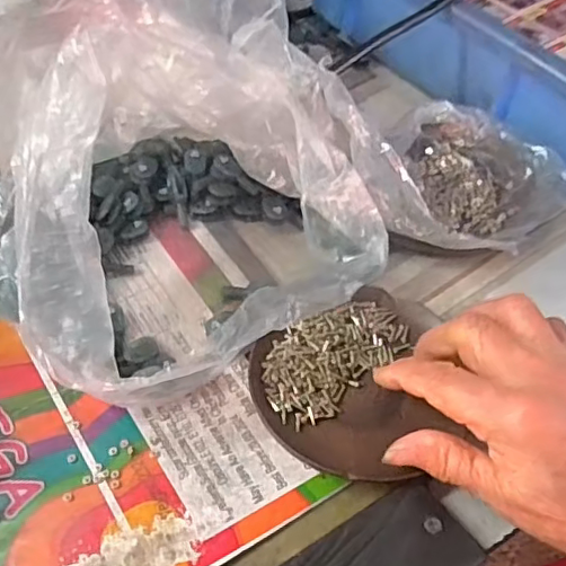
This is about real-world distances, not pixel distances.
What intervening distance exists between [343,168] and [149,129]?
12.9cm

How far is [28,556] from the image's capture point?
27.7 cm

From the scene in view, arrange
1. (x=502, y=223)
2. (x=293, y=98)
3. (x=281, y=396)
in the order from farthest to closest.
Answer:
(x=502, y=223) > (x=293, y=98) > (x=281, y=396)

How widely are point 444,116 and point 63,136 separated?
25.8 cm

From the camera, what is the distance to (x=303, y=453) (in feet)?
0.99

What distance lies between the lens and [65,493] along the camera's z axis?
11.68 inches

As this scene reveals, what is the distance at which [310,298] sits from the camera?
0.36 m

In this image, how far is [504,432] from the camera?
0.27m

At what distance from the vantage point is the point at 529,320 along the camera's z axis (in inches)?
11.82

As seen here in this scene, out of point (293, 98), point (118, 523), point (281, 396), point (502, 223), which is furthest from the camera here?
point (502, 223)

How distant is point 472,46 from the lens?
449mm

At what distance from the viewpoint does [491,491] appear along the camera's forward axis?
0.907 ft

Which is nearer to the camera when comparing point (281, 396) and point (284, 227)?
point (281, 396)

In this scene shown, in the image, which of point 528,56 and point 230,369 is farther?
point 528,56

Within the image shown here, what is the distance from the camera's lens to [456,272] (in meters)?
0.40

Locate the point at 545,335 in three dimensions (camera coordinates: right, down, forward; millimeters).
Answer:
(117, 25, 299)

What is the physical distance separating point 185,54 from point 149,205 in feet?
0.34

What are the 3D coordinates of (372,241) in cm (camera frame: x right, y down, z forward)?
(5.1, -2.2, 38.7)

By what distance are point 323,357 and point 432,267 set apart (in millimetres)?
105

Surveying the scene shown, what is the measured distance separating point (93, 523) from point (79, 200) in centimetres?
16.5

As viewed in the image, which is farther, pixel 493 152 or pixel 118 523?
pixel 493 152

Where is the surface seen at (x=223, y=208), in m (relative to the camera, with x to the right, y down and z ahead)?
(-0.039, -0.047, 0.425)

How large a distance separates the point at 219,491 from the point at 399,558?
9.0 centimetres
